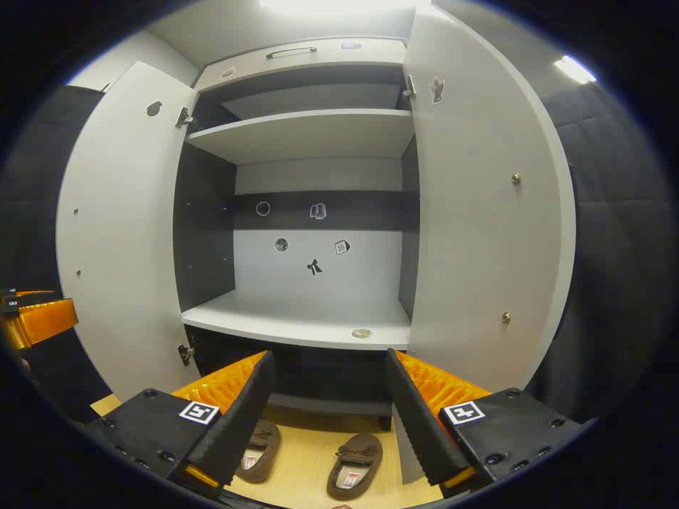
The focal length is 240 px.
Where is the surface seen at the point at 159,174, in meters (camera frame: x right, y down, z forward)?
(-0.353, -0.183, 0.322)

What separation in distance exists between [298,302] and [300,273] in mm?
117

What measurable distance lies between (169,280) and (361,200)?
1.755 feet

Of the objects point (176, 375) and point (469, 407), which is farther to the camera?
point (176, 375)

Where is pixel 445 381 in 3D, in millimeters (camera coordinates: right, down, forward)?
(57, 75, 94)

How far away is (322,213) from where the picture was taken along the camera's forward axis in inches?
25.43

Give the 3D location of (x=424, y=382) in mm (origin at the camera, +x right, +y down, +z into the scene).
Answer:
(46, 76, 97)

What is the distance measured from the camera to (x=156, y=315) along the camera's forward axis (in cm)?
31.6

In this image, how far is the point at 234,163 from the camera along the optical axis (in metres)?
0.630

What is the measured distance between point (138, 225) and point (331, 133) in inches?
17.96

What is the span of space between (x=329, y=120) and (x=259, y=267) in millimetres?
510

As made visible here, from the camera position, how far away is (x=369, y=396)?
16.23 inches

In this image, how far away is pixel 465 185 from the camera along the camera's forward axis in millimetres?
202

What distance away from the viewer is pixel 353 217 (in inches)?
25.14

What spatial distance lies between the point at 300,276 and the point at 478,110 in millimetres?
625

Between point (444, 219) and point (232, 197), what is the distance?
0.621 metres

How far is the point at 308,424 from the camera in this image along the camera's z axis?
1.331 ft

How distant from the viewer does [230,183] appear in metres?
0.623

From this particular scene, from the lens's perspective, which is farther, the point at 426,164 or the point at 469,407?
the point at 426,164

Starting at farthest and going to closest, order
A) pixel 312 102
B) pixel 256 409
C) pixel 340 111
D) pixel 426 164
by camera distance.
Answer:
pixel 312 102, pixel 340 111, pixel 426 164, pixel 256 409

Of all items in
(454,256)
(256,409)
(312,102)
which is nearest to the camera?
(256,409)

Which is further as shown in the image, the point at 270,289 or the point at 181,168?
the point at 270,289

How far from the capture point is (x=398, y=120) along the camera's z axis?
379mm
